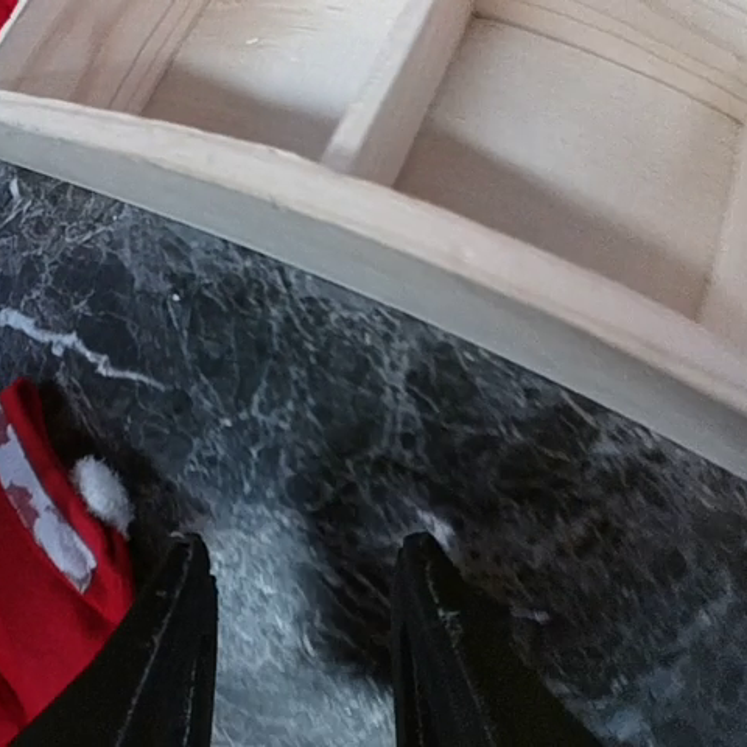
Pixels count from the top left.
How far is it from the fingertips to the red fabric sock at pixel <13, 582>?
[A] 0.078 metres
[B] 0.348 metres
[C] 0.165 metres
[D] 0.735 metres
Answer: [A]
